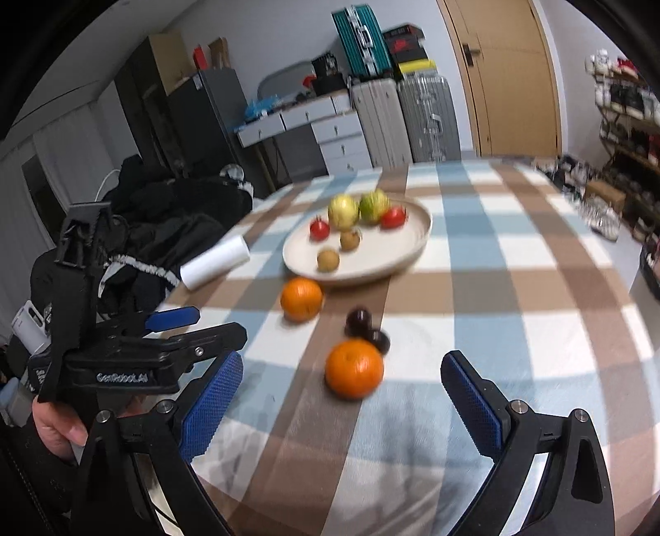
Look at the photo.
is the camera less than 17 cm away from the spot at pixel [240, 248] nope
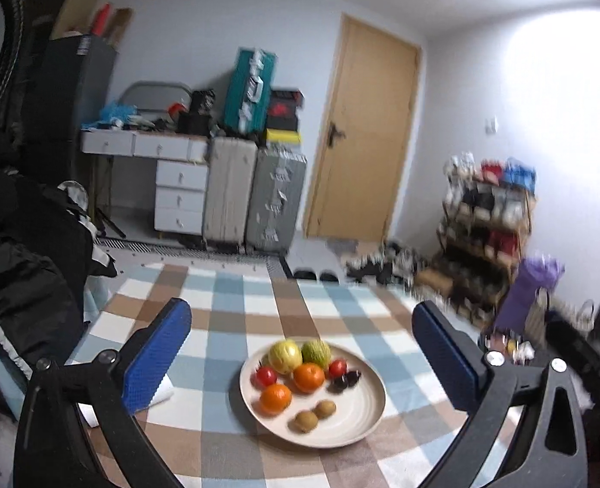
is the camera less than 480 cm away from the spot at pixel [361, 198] yep
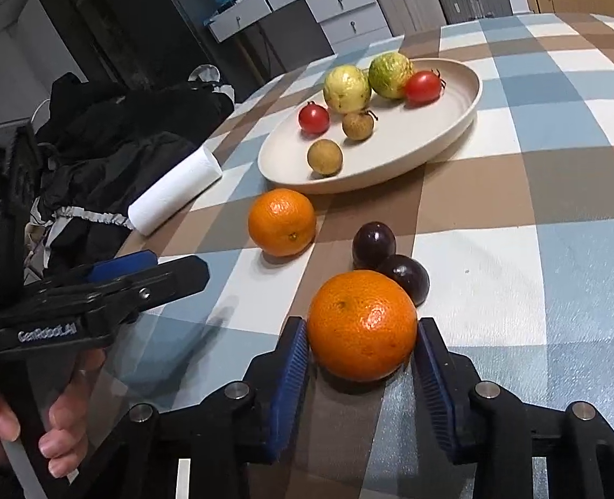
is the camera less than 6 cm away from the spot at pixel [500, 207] nope
